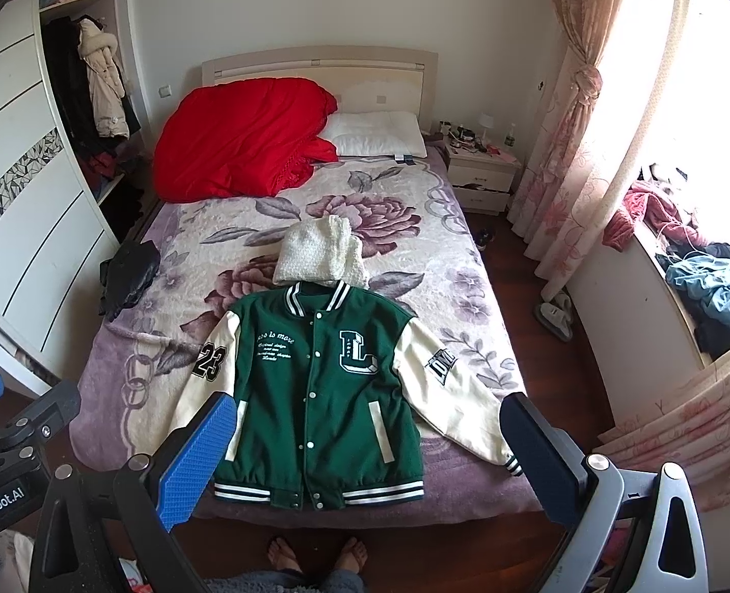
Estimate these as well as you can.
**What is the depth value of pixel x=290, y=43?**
141 cm

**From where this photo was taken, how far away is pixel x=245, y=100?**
130 cm

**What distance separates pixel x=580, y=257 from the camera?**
133 cm

